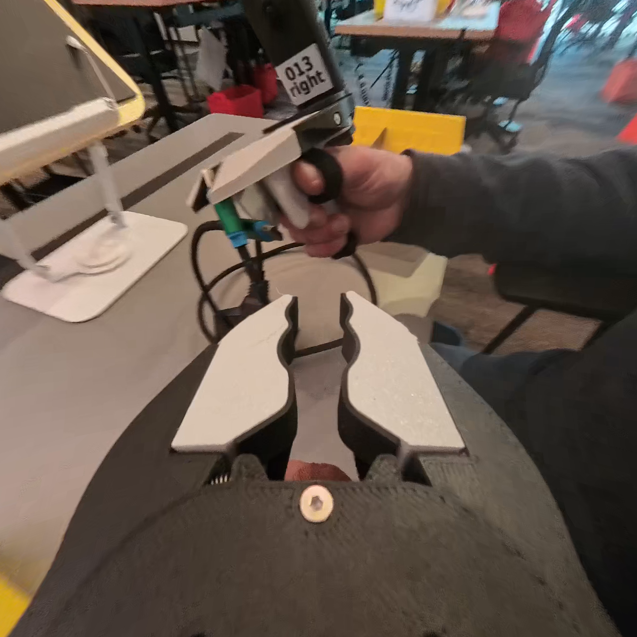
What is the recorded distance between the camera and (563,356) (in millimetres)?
272

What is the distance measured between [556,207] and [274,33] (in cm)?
27.8

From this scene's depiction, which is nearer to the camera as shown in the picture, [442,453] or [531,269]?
[442,453]

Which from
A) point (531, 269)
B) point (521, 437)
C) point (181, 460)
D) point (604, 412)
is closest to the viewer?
point (181, 460)

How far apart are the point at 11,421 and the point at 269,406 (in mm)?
366

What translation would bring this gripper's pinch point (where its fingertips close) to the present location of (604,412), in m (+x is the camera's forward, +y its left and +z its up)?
(0.043, -0.199, -0.076)

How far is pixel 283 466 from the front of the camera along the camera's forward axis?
0.242 m

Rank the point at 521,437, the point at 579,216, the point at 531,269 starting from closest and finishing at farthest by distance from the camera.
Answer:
the point at 521,437 → the point at 579,216 → the point at 531,269

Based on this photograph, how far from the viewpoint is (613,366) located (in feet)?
0.645

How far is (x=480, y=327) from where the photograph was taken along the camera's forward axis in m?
1.167

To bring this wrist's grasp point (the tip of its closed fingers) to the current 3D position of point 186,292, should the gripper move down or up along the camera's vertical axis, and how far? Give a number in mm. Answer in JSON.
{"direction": "up", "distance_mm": 25}

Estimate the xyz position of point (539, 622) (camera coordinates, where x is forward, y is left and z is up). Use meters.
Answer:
(0.037, -0.030, -0.042)

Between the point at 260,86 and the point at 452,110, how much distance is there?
79.81 inches

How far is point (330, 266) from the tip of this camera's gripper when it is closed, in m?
0.269

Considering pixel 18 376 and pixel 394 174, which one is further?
pixel 18 376

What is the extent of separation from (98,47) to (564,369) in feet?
2.140

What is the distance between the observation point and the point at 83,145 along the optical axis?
0.316 metres

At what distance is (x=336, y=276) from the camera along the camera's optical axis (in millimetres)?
390

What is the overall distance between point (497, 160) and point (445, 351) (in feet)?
0.747

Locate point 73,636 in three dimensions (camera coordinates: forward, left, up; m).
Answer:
(0.036, 0.033, -0.043)

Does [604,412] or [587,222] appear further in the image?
[587,222]

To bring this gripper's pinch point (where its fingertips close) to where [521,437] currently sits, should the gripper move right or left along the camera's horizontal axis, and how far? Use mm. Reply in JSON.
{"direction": "right", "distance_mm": 174}

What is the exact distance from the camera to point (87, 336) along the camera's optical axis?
0.331 metres

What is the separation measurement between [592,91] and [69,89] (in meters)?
5.092

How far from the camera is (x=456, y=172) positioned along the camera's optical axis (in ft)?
0.781

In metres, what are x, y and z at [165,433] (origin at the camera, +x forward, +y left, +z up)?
(0.065, 0.037, -0.028)

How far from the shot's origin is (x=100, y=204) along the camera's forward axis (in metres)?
0.517
